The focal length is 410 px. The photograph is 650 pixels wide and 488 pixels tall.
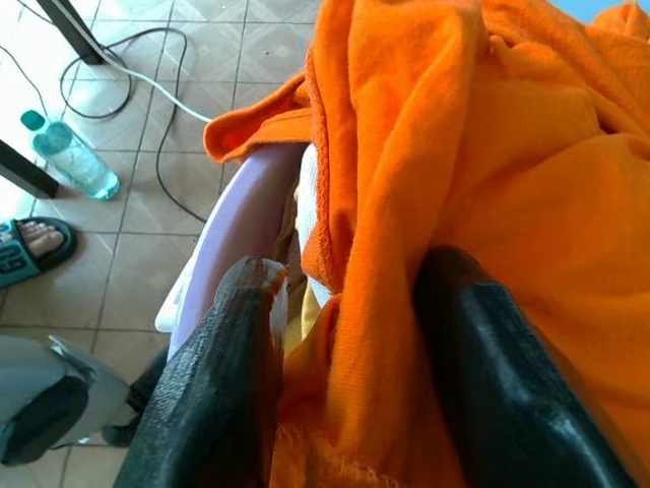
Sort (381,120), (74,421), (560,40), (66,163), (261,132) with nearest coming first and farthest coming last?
(381,120) → (560,40) → (261,132) → (74,421) → (66,163)

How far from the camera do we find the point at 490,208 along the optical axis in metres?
0.104

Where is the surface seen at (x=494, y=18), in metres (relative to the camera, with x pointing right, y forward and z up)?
(0.059, 0.143, 0.076)

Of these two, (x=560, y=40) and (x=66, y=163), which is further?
(x=66, y=163)

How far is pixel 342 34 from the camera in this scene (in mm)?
107

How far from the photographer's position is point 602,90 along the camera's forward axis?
0.462 ft

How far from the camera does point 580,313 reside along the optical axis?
0.094 meters

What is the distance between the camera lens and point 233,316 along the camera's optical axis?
0.068 m

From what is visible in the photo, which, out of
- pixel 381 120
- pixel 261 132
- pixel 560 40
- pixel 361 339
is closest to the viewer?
pixel 361 339

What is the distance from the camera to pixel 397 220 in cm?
7.8

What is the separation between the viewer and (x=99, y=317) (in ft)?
2.569

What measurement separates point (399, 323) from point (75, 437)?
0.531 m

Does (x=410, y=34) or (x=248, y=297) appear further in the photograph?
(x=410, y=34)

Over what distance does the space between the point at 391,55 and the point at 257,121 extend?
4.85 inches

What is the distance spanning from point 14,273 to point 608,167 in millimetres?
953

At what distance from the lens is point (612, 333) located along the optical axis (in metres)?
0.091

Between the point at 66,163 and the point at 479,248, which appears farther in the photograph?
the point at 66,163

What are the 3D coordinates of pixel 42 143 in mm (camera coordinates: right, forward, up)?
(-481, 701, 159)

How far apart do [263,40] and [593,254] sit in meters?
1.030

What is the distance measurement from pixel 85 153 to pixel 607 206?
0.857 metres

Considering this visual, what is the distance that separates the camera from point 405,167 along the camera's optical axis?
0.079 metres

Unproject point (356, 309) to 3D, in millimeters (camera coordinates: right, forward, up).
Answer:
(6, 70, -12)

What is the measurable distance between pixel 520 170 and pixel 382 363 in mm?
67
